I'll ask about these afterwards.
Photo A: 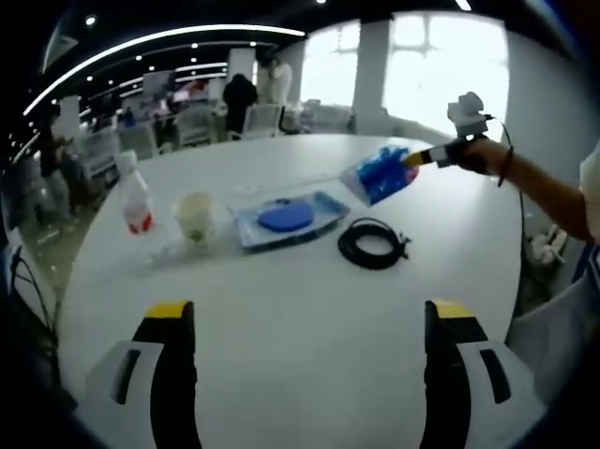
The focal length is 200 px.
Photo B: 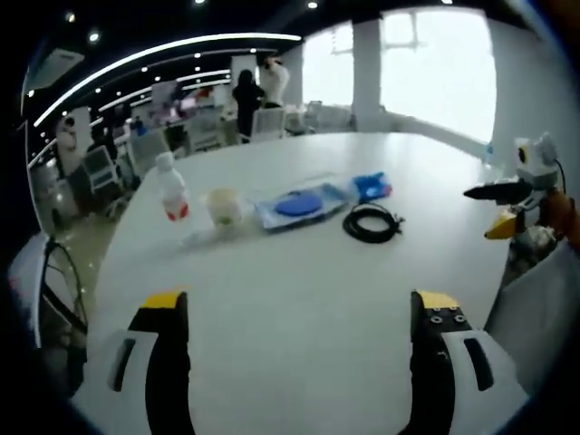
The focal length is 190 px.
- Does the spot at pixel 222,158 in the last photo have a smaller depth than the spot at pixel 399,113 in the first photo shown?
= Yes
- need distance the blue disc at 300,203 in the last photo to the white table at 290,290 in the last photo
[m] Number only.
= 0.2
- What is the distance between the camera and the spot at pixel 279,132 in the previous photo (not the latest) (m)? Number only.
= 2.3
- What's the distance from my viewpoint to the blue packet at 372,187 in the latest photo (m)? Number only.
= 0.5
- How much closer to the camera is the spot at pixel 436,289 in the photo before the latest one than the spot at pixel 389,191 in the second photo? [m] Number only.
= 0.2
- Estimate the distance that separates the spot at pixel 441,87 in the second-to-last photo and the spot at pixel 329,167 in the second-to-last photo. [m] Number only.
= 2.2
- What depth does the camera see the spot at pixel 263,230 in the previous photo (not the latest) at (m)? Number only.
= 0.3
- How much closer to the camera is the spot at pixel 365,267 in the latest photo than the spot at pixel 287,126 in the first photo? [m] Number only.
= 2.5
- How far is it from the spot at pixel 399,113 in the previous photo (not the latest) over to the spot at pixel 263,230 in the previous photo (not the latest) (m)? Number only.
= 2.7
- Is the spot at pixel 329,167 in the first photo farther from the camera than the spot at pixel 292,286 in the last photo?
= Yes
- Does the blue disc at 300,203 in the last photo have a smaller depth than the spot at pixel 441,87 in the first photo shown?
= Yes
